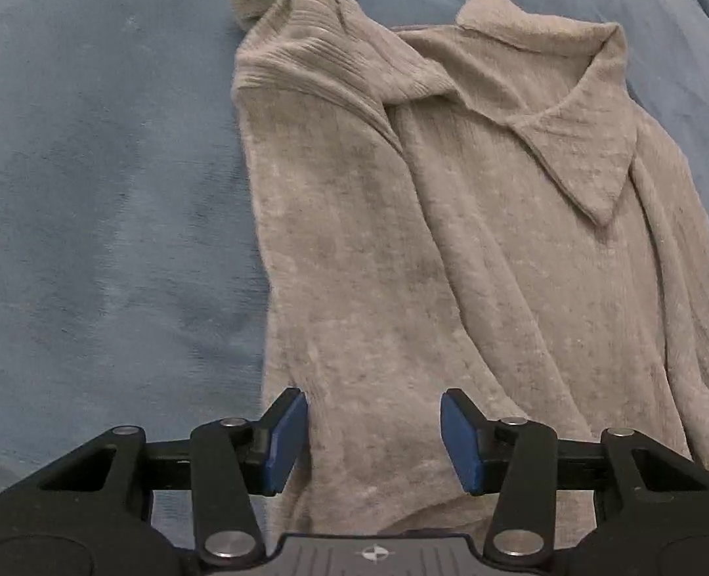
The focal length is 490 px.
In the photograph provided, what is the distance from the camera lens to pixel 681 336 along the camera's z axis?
218mm

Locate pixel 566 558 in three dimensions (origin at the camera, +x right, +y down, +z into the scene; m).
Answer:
(0.028, 0.037, 0.055)

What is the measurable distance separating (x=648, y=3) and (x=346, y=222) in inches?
15.05

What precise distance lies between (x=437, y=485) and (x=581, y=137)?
0.20 meters

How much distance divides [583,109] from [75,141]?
0.26 metres

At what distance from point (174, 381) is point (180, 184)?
2.94 inches

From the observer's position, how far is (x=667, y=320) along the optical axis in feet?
0.73

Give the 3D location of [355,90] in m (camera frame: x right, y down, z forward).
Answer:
(0.000, -0.079, 0.186)

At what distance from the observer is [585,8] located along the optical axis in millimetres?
299

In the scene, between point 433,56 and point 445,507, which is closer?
point 445,507

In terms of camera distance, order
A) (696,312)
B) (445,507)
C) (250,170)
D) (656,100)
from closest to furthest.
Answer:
(445,507)
(250,170)
(696,312)
(656,100)

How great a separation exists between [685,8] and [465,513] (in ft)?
1.64

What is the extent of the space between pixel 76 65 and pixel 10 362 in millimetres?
127

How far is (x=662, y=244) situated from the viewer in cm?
23.6

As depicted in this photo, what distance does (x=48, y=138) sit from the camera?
0.524 feet

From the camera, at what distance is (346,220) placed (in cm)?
17.2

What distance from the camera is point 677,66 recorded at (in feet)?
1.00

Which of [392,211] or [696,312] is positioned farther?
[696,312]

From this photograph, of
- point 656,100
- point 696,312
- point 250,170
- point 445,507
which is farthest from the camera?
point 656,100

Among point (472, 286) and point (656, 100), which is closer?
point (472, 286)

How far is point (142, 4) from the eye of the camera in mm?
195

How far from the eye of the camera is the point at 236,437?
9.8 cm

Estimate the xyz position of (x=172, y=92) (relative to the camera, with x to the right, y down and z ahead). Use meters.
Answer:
(-0.079, -0.083, 0.188)
